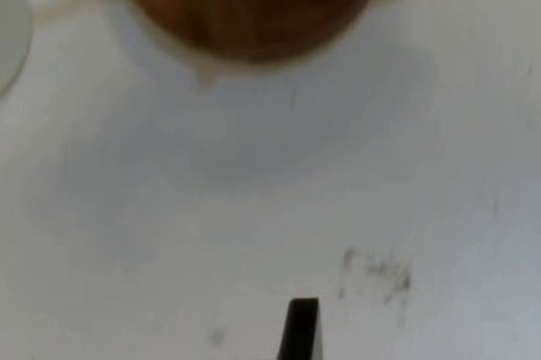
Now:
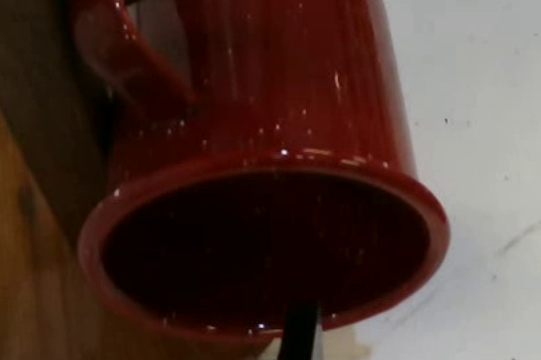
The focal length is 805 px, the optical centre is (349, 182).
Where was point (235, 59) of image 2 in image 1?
out of view
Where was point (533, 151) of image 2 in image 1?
out of view
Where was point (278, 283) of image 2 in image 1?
out of view
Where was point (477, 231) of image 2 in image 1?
out of view
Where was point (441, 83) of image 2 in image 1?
out of view
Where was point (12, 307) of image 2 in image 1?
out of view
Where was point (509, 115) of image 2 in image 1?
out of view
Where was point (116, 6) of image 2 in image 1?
out of view
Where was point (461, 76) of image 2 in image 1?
out of view
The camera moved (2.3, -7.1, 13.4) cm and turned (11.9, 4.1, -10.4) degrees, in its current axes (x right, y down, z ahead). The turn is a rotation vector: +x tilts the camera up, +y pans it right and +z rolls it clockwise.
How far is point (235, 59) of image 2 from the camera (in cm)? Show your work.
Same point in image 1: out of view, so can't triangulate
Estimated depth ≈ 19.7 cm
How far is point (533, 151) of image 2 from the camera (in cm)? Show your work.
Same point in image 1: out of view, so can't triangulate
Estimated depth ≈ 34.1 cm
